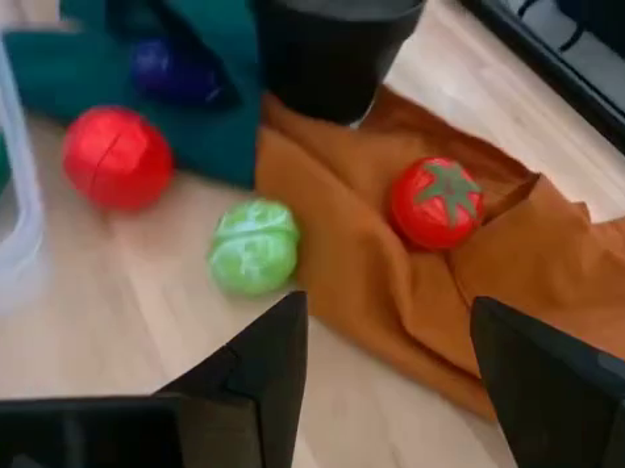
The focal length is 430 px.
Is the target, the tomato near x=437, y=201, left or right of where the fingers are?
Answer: right
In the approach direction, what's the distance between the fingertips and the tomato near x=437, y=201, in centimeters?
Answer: ~14 centimeters
